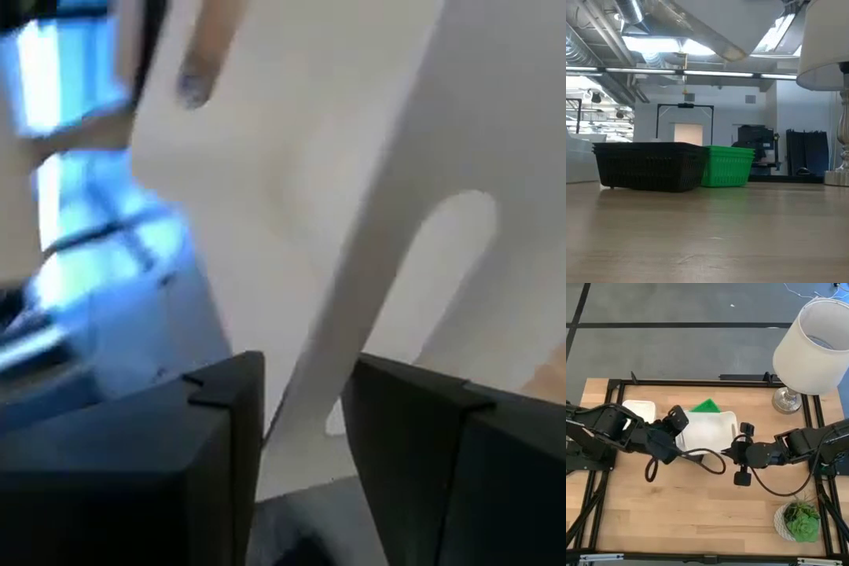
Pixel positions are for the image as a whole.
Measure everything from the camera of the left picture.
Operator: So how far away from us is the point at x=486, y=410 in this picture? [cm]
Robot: 6.2 cm
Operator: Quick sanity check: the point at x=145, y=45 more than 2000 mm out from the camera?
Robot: no
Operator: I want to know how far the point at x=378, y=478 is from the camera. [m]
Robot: 0.088 m
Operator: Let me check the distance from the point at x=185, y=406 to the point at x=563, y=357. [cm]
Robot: 44.3 cm
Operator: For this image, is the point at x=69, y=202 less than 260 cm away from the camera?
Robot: no
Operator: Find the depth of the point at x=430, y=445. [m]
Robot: 0.070 m
